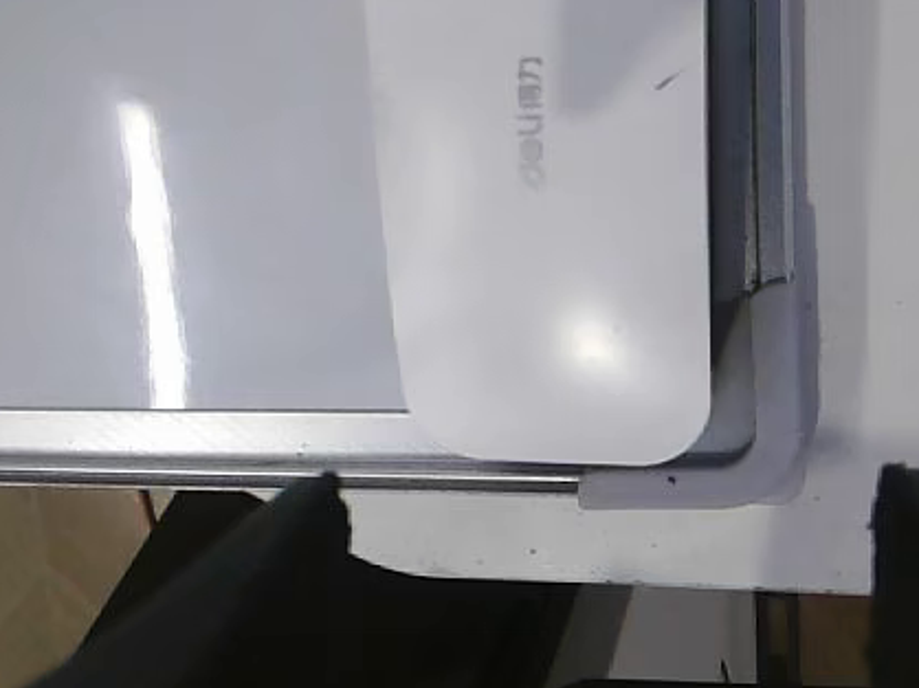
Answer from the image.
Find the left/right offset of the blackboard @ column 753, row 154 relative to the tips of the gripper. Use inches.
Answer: Looks like 1.2 in to the right.
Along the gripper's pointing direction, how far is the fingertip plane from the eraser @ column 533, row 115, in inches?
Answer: That'd be 3.4 in.
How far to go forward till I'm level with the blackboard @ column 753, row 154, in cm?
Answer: 10.7 cm along the approach axis.
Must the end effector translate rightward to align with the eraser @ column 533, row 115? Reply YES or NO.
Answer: NO.
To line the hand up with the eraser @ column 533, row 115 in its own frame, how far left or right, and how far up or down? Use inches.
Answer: You'd move 0.4 in to the left and 1.1 in up.
